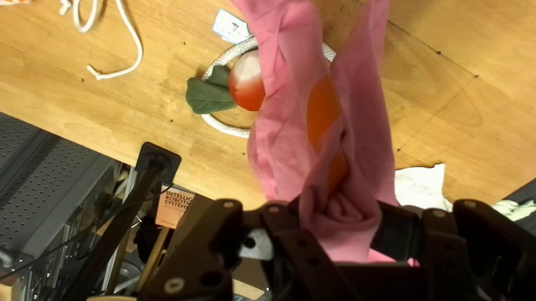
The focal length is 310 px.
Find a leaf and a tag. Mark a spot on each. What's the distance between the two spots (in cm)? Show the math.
Leaf: at (209, 99), depth ≈ 46.2 cm
Tag: at (229, 26), depth ≈ 42.5 cm
Gap across the image ≈ 10.1 cm
Depth gap = 46.2 - 42.5 = 3.7 cm
Distance = √(gap across the image² + depth gap²) = √(10.1² + 3.7²) = 10.8 cm
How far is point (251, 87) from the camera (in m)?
0.405
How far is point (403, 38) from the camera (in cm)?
40.8
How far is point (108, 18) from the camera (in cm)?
43.8
